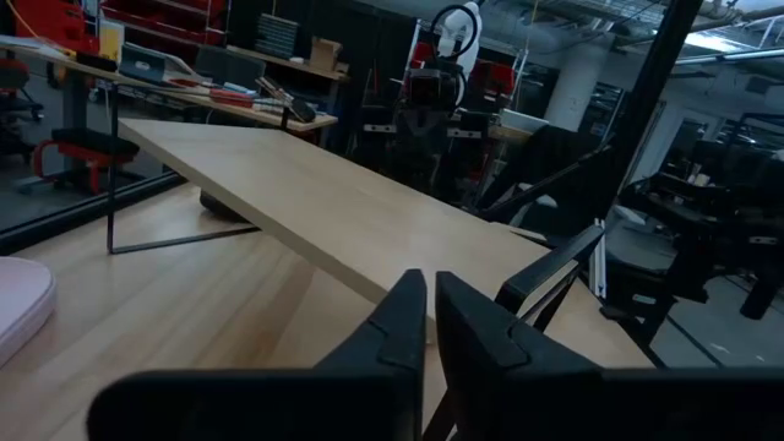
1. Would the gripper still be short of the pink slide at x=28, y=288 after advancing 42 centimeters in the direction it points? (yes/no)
no
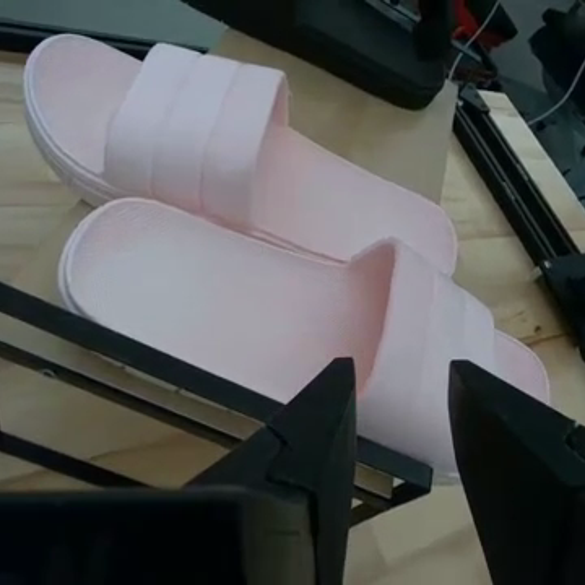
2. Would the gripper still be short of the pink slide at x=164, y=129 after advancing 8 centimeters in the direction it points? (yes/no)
yes
